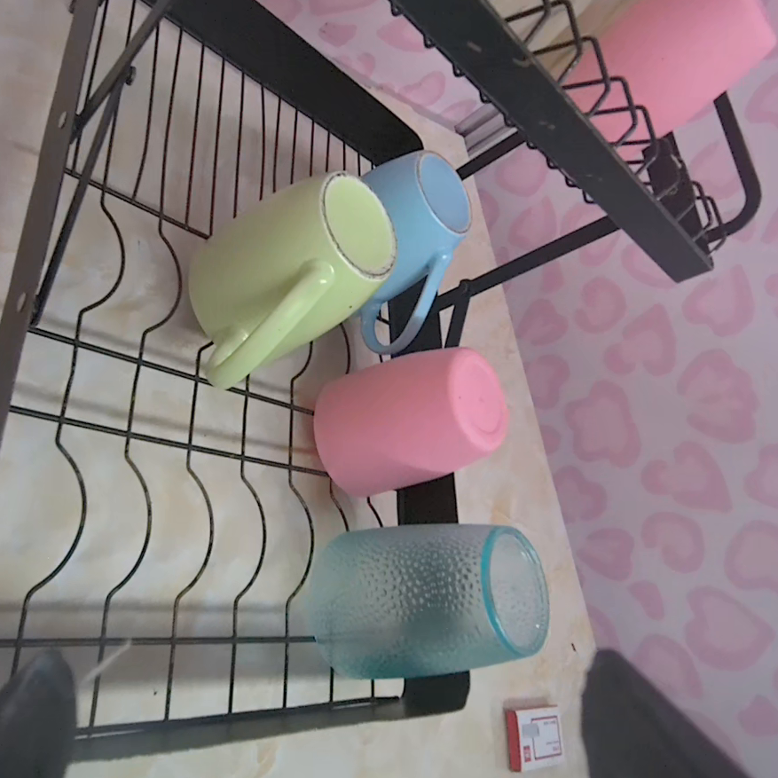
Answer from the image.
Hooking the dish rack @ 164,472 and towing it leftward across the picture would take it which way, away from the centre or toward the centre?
away from the centre

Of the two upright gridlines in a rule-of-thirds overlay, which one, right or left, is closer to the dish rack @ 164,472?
left

